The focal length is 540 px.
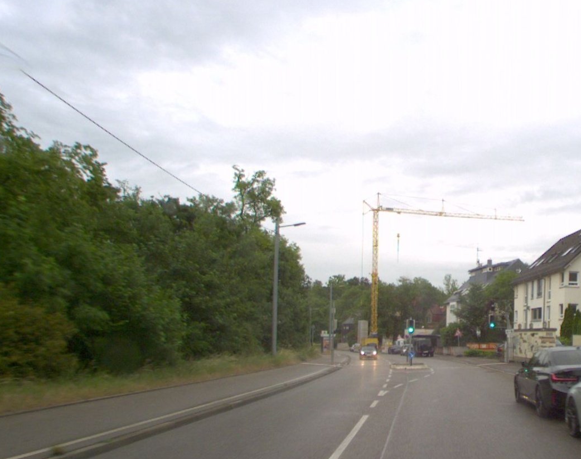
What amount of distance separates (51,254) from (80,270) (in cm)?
106

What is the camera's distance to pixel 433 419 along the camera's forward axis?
996 centimetres

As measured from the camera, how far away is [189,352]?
24.6 m

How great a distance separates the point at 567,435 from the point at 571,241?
159 feet

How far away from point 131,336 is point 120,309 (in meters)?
1.04

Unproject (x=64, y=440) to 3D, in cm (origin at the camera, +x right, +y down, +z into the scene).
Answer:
(-328, 314, 862)

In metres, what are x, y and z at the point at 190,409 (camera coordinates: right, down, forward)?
(-2.11, 3.88, 12.09)

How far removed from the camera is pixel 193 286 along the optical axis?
84.5 ft

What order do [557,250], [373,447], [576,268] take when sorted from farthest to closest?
[557,250]
[576,268]
[373,447]

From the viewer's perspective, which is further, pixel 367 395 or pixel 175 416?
pixel 367 395

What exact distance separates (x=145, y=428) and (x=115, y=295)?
30.7 ft

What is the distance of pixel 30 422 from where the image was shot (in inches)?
407

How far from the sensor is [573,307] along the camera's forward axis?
45509 millimetres

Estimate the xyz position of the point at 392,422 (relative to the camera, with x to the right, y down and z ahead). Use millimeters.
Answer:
(1939, 3600, 9801)

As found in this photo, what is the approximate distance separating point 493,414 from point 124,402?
27.5 ft

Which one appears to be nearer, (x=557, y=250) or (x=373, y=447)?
(x=373, y=447)

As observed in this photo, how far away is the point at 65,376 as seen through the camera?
1393 centimetres

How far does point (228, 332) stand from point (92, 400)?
56.3ft

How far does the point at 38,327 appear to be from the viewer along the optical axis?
15.2 m

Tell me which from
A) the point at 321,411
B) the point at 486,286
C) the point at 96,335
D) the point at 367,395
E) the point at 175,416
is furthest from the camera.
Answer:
the point at 486,286

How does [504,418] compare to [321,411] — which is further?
[321,411]

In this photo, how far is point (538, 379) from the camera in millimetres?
9253

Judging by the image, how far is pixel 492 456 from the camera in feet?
21.0
